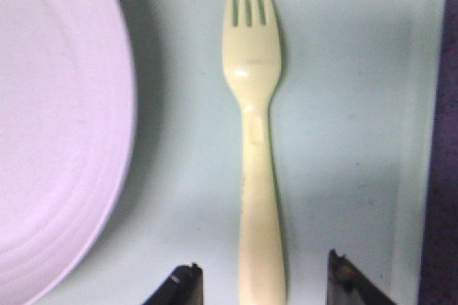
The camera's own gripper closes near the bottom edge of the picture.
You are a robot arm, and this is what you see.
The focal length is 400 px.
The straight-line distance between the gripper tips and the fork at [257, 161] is eight centimetres.
